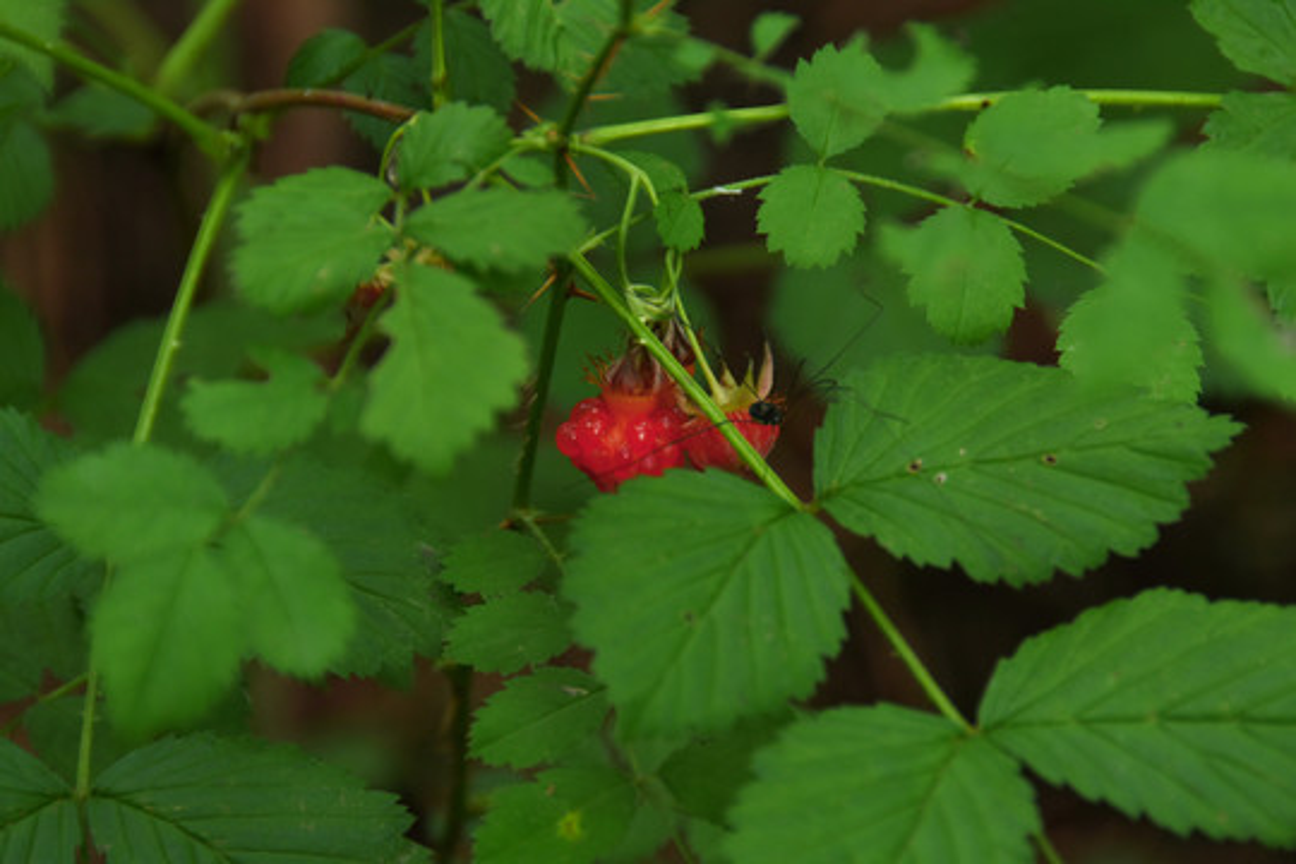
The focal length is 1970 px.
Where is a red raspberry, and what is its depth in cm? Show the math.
Position in the image: (627, 423)
Edge pixels: (591, 478), (661, 368)
Span in pixels = √((661 - 591)² + (478 - 368)²) = 130 px
Real span ≈ 1.5 cm
Distance from the camera = focal length · real span / span in pixels = 1970 · 1.5 / 130 = 22.7 cm
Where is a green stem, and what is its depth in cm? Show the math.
Position in the image: (188, 294)
Edge pixels: (135, 442), (243, 152)
Span in pixels = √((243 - 135)² + (442 - 152)²) = 309 px
Real span ≈ 3.8 cm
Distance from the camera = focal length · real span / span in pixels = 1970 · 3.8 / 309 = 24.2 cm
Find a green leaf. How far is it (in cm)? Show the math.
Position in the image: (1004, 466)
Edge pixels: (817, 457), (1201, 471)
Span in pixels = √((1201 - 817)² + (471 - 457)²) = 384 px
Real span ≈ 4.2 cm
Distance from the camera = focal length · real span / span in pixels = 1970 · 4.2 / 384 = 21.5 cm
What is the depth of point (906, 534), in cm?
20.8
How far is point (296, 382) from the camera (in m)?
0.19
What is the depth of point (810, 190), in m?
0.22
